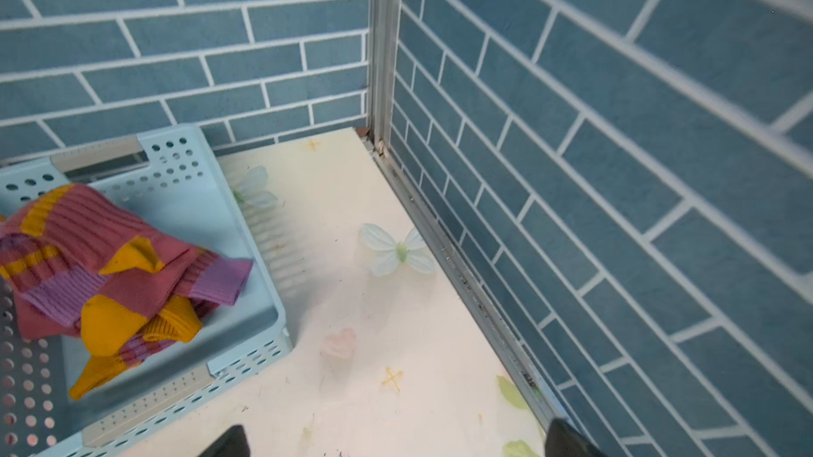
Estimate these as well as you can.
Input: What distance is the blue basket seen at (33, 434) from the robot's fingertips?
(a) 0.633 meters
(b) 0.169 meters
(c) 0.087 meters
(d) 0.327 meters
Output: (d)
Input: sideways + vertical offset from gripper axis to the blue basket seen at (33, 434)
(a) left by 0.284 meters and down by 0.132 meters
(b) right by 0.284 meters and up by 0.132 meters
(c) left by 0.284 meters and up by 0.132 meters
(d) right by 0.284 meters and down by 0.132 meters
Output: (a)
